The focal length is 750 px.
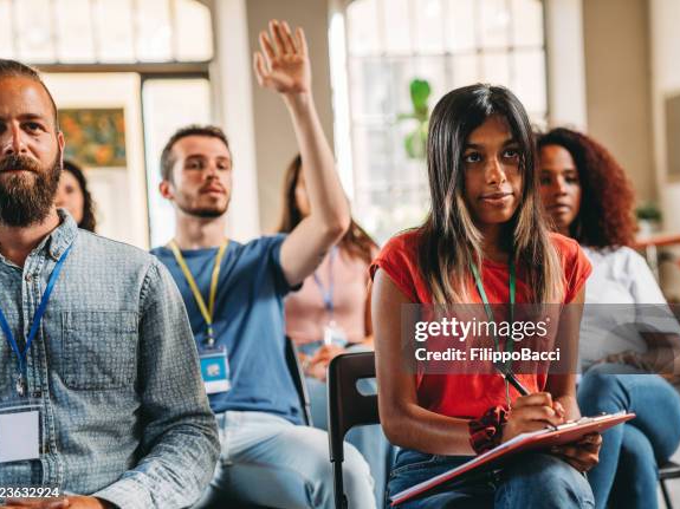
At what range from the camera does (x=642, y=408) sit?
6.81ft

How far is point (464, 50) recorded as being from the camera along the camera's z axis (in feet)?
21.2

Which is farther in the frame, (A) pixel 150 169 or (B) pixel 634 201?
(A) pixel 150 169

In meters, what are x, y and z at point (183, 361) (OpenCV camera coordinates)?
(-0.32, 0.22, 1.53)

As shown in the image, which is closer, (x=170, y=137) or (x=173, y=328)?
(x=173, y=328)

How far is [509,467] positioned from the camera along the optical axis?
1.26 m

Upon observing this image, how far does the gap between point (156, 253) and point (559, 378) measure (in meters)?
1.36

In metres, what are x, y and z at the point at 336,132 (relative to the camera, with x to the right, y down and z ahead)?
(-0.03, -0.94, 5.77)

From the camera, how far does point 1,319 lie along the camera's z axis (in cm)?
141

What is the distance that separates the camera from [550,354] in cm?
143

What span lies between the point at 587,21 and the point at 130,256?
223 inches

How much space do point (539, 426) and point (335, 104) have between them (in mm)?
4736

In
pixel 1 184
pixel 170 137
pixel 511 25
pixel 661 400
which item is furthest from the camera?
pixel 511 25

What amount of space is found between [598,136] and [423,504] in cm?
552

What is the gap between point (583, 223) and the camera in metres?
2.51

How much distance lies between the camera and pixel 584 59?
6269 mm

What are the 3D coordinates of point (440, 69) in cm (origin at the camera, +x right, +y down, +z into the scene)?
(86, -159, 641)

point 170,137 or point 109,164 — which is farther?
point 109,164

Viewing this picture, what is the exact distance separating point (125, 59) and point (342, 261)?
11.4 ft

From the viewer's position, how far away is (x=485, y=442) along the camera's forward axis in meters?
1.29

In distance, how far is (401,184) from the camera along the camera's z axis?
20.8ft

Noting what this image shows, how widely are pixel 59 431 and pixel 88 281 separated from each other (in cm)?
29

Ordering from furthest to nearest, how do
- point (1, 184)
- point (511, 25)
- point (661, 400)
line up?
point (511, 25), point (661, 400), point (1, 184)
